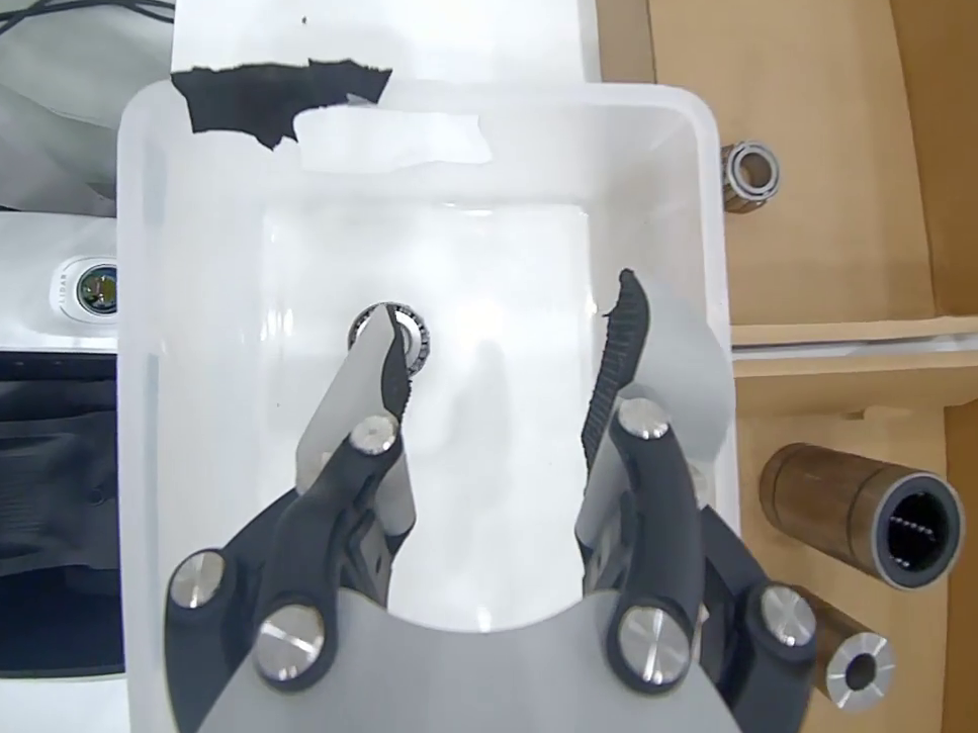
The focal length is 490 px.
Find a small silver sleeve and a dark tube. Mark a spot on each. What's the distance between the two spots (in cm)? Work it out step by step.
Small silver sleeve: pixel (857, 665), depth ≈ 20.4 cm
Dark tube: pixel (857, 519), depth ≈ 19.2 cm
Difference in the image plane ≈ 7.6 cm
Depth difference = 20.4 − 19.2 = 1.2 cm
Straight-line distance = √(difference in the image plane² + depth difference²) = √(7.6² + 1.2²) = 7.7 cm
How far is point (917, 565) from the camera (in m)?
0.192
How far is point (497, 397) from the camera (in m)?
0.245
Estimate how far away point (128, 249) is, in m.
0.143
